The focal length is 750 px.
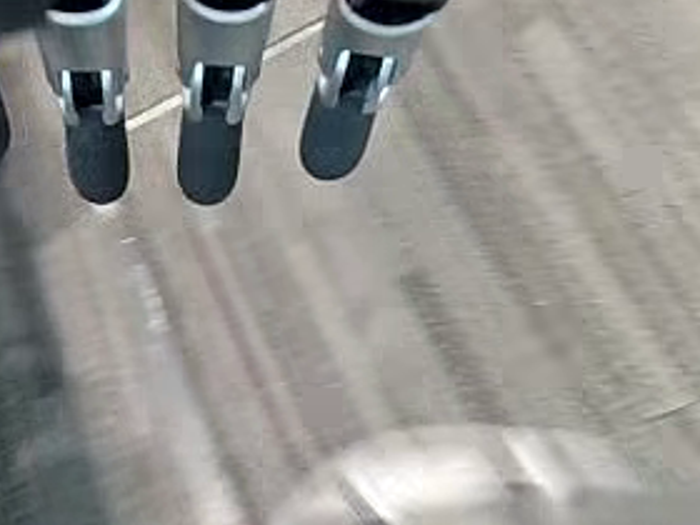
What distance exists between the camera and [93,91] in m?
0.161

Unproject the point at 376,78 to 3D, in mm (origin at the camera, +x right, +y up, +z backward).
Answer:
(4, 35, -161)

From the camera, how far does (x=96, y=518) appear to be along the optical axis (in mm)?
488

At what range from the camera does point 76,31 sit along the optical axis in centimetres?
14.0

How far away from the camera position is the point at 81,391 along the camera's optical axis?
1.743ft

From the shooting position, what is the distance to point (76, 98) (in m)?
0.165

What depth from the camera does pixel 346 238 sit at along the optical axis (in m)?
0.563

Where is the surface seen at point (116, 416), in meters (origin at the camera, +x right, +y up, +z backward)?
(-0.166, -0.110, -0.520)

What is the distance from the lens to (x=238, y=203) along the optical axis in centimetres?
58.7

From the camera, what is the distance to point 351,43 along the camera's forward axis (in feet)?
0.472

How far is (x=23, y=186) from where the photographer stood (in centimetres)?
61.8
